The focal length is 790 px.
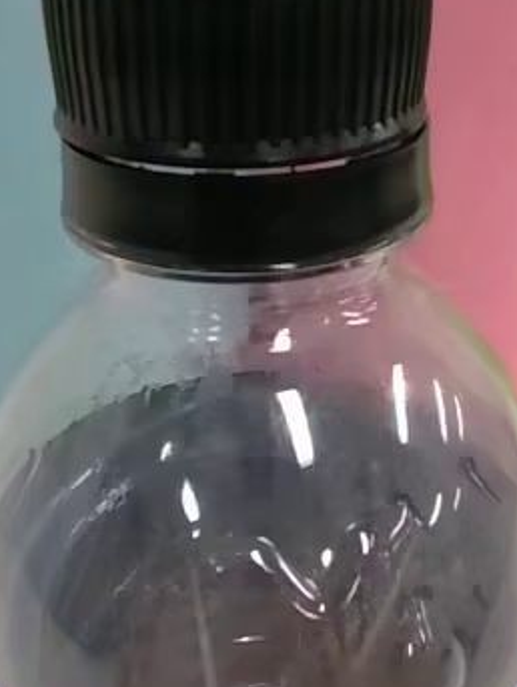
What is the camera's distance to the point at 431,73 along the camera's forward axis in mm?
237

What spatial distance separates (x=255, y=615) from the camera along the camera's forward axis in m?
0.080

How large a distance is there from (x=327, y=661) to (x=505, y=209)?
20.7 centimetres

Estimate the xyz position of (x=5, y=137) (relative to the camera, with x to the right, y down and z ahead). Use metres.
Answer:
(-0.058, -0.047, 0.184)

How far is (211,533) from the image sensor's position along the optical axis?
81mm

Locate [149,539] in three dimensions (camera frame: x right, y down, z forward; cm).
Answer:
(-1.2, 2.1, 8.2)

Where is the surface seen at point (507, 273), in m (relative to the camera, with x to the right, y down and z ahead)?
(0.086, -0.024, 0.272)

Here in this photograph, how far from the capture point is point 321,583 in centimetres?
8.1

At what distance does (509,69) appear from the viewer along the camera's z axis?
0.234m

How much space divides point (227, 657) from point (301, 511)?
0.057 feet

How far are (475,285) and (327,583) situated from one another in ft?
0.684

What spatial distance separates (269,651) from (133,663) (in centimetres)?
1.5

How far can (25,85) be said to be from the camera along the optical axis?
179 millimetres

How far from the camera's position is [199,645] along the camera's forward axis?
8.1 centimetres

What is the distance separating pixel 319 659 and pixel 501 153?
0.202 m

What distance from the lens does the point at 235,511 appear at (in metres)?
0.080

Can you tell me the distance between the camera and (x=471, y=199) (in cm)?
25.5
